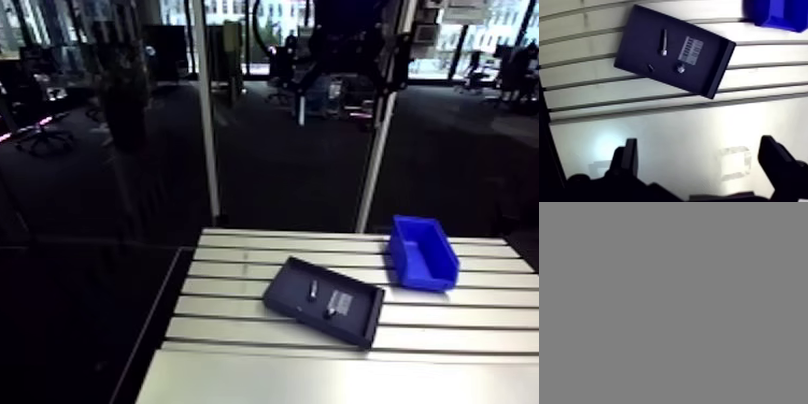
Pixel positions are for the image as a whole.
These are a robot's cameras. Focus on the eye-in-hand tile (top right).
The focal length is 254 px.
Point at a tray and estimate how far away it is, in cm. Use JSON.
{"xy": [640, 34], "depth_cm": 47.2}
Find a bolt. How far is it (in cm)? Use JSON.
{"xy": [664, 42], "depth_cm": 47.0}
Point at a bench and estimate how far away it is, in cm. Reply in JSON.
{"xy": [673, 129], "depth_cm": 55.2}
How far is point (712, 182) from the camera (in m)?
0.61
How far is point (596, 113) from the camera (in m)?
0.54
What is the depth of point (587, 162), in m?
0.57
